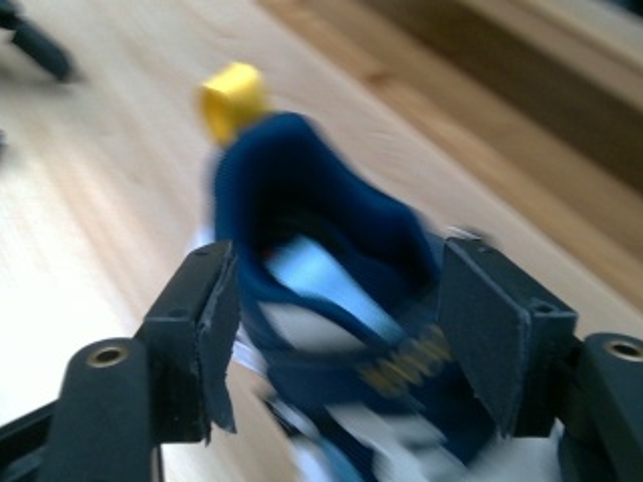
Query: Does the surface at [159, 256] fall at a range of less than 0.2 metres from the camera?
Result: No
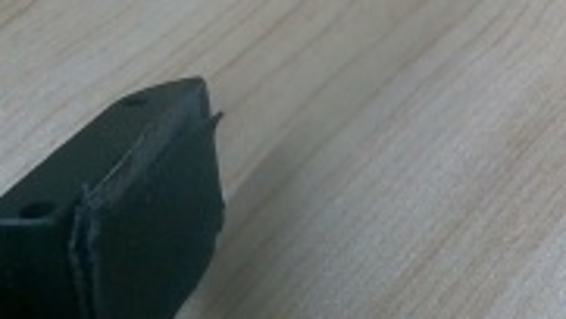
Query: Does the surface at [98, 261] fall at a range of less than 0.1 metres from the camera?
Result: Yes
